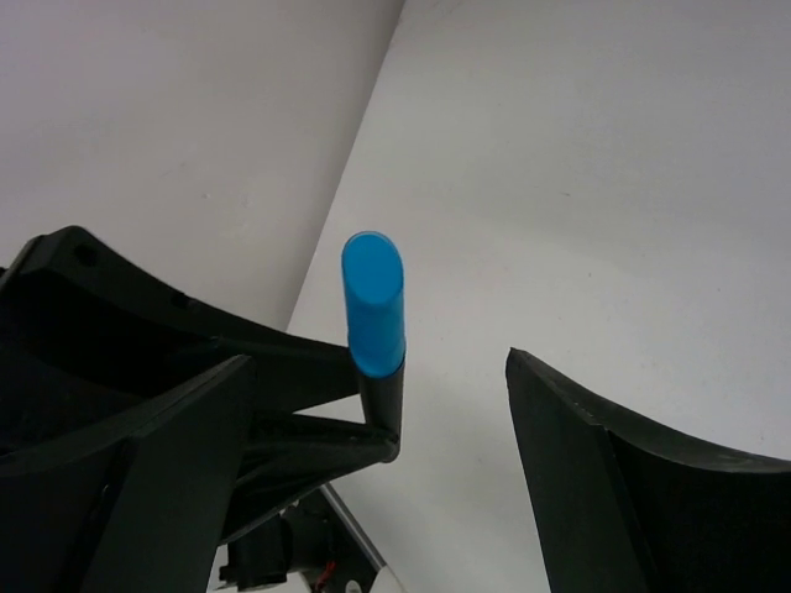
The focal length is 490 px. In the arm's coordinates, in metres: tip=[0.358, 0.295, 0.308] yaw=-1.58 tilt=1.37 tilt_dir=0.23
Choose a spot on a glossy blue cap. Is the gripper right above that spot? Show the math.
Glossy blue cap: pixel (372, 266)
Spot straight below the gripper: (380, 363)
Gap right in the image: about 0.024 m
Gap up in the image: about 0.016 m
Image right, in the arm's axes = (cos(yaw), sin(yaw)) = (cos(-1.58), sin(-1.58)) = (-0.009, -1.000)
Image up, in the arm's axes = (-sin(yaw), cos(yaw)) = (1.000, -0.009)
Move = gap right * image right + gap up * image up = 0.024 * (-0.009, -1.000) + 0.016 * (1.000, -0.009) = (0.016, -0.024) m
New position = tip + move = (0.358, 0.295) + (0.016, -0.024) = (0.374, 0.271) m
Length of the move = sqrt(0.016^2 + (-0.024)^2) = 0.029 m
Lined up (within 0.02 m)? 0.029 >= 0.02, so no
